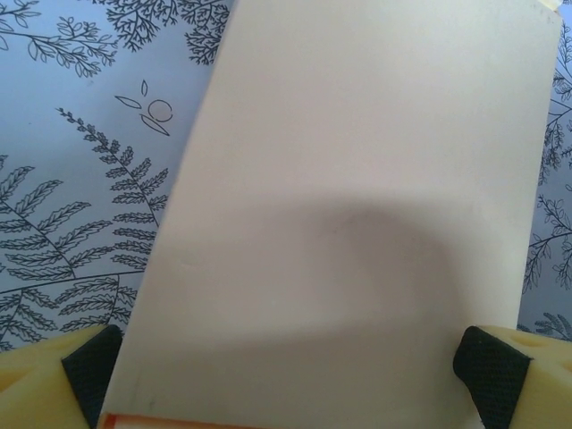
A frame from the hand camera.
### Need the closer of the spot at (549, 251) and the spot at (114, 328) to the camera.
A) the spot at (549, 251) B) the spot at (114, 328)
B

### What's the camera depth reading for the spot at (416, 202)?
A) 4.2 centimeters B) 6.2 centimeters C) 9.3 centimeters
C

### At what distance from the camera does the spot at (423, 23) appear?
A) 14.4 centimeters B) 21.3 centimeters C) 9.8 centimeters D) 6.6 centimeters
C

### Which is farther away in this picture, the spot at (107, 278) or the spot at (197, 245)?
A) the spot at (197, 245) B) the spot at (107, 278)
B

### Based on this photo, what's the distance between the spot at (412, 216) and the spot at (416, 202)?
0.4 centimeters

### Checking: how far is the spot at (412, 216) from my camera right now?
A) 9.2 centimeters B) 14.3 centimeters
A

